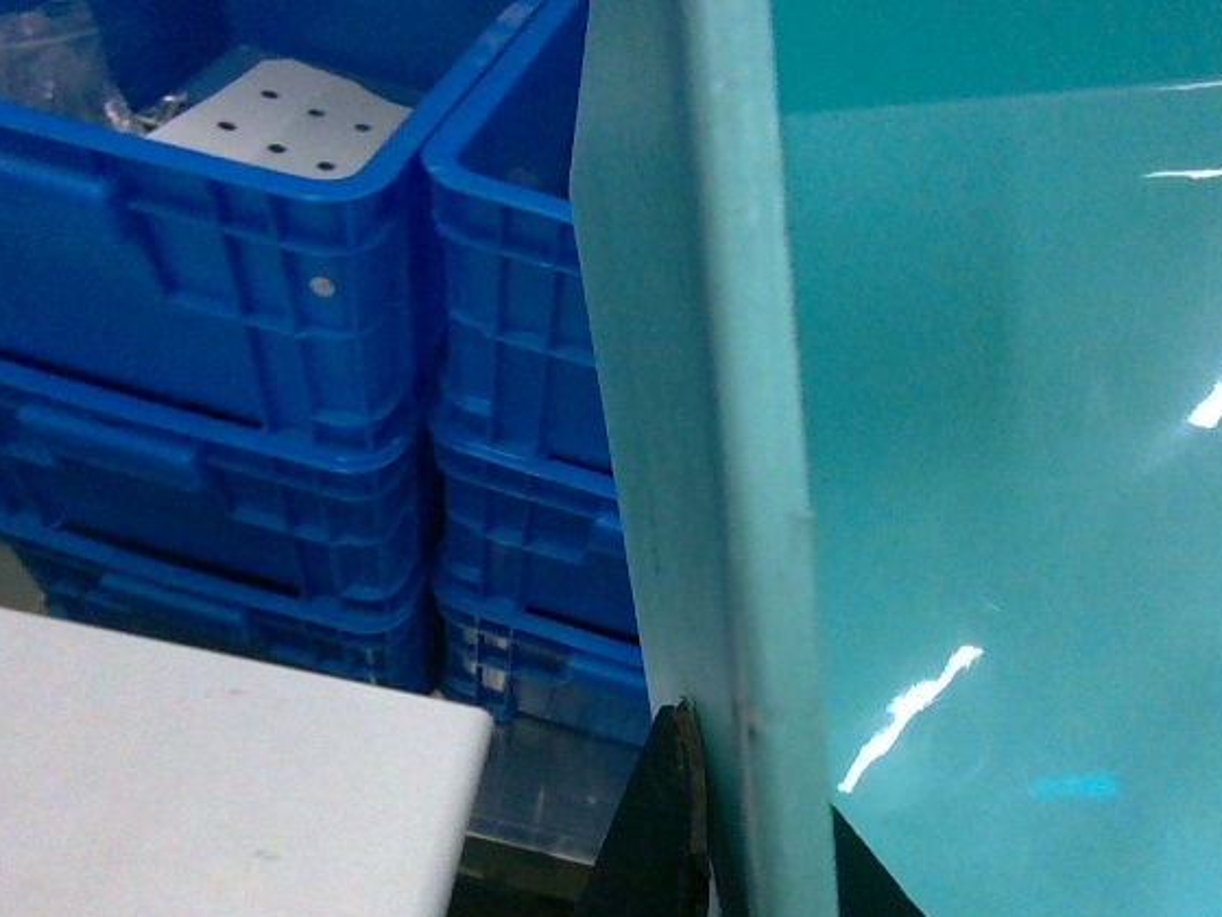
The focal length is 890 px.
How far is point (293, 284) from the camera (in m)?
0.387
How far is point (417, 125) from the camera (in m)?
0.399
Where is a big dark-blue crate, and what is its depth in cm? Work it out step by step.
Pixel: (518, 372)
Edges: (503, 58), (524, 452)
Span in pixels = √((524 - 503)² + (452 - 58)²) = 395 px
Real span ≈ 20.3 cm
Distance from the camera = focal length · real span / span in pixels = 890 · 20.3 / 395 = 45.7 cm
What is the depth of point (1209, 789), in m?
0.162
